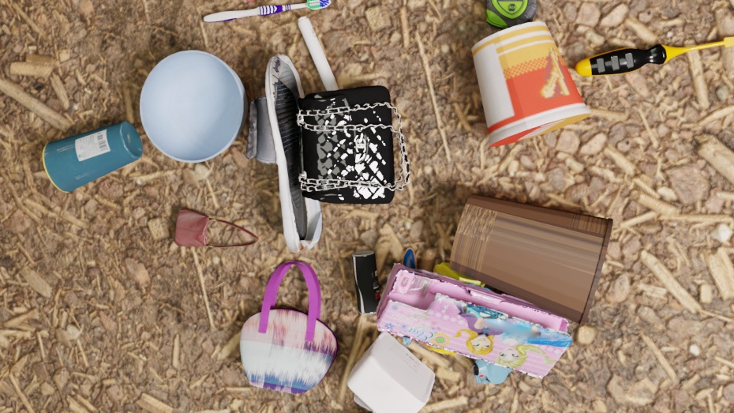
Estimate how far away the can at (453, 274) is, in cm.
93.7
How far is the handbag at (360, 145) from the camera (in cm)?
91.7
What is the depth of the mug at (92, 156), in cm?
104.3
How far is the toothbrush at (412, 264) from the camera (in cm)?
97.5
